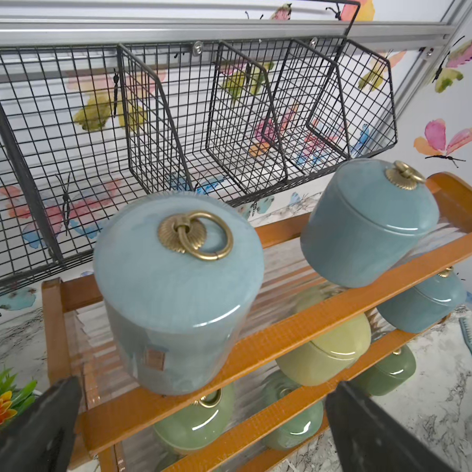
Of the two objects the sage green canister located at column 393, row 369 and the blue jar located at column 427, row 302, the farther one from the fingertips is the sage green canister.
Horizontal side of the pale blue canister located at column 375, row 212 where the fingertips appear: left
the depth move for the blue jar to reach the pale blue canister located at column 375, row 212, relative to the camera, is closer
